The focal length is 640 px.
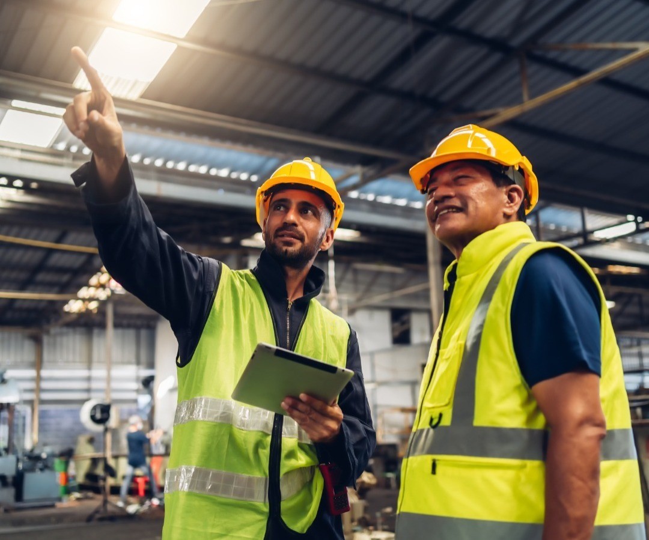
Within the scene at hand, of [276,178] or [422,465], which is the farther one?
[276,178]

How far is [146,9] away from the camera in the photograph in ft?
19.2

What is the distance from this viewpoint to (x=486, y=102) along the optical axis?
9.52 m

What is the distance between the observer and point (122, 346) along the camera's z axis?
2806 centimetres

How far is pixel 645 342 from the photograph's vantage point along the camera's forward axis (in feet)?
91.8

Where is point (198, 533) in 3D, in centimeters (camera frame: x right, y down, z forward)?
(-42, 87, 210)

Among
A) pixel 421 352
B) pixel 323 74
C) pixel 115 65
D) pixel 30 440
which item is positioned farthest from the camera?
pixel 30 440

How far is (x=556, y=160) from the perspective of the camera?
36.9ft

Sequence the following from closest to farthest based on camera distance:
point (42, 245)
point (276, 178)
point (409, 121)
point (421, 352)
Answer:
1. point (276, 178)
2. point (409, 121)
3. point (42, 245)
4. point (421, 352)

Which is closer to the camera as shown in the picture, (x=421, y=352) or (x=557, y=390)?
(x=557, y=390)

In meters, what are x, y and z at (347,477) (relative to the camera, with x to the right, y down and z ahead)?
(0.09, 0.80, 2.43)

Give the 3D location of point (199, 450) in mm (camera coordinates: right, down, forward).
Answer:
(-431, 622, 2186)

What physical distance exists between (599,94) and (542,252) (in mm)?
8896

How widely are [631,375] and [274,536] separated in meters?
24.5

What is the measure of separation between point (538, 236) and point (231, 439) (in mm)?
12399

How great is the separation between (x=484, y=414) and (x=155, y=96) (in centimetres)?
750

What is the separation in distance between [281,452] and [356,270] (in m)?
17.7

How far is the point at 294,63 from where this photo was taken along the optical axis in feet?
26.3

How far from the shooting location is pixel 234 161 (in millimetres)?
10961

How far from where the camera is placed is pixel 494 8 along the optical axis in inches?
303

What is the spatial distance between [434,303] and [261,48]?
5.13 meters

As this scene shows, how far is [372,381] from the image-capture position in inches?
774

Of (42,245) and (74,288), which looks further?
(74,288)
